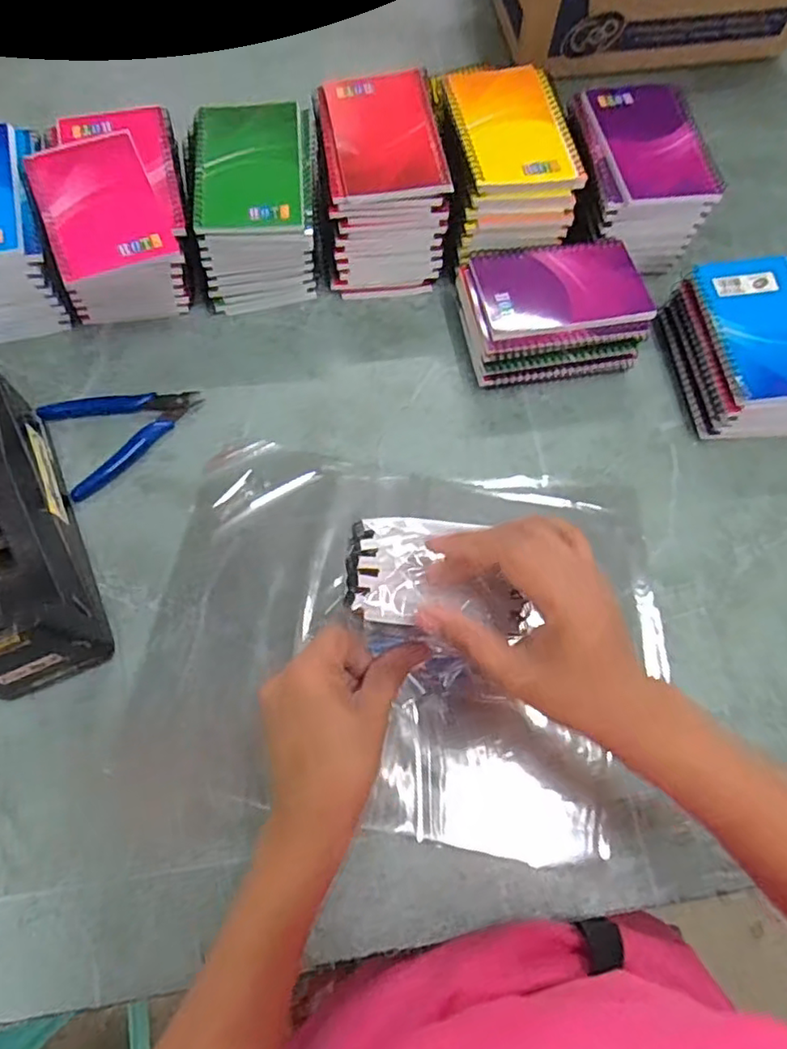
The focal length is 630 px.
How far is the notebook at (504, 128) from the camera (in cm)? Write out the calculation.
Edge pixels: (443, 76), (582, 186)
Physical span ≈ 14.6 cm
Span in pixels = √((582 − 443)² + (186 − 76)²) = 177 px
Distance = focal length × physical span / span in pixels = 630 × 14.6 / 177 = 52.0 cm
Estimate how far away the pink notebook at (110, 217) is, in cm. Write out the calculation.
Edge pixels: (77, 141), (119, 270)
Physical span ≈ 10.2 cm
Span in pixels = √((119 − 77)² + (270 − 141)²) = 136 px
Distance = focal length × physical span / span in pixels = 630 × 10.2 / 136 = 47.2 cm
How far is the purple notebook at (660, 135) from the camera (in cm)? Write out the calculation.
Edge pixels: (578, 96), (721, 194)
Physical span ≈ 14.2 cm
Span in pixels = √((721 − 578)² + (194 − 96)²) = 173 px
Distance = focal length × physical span / span in pixels = 630 × 14.2 / 173 = 51.7 cm
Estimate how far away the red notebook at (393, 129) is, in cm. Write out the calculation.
Edge pixels: (373, 76), (392, 199)
Physical span ≈ 10.1 cm
Span in pixels = √((392 − 373)² + (199 − 76)²) = 124 px
Distance = focal length × physical span / span in pixels = 630 × 10.1 / 124 = 51.3 cm
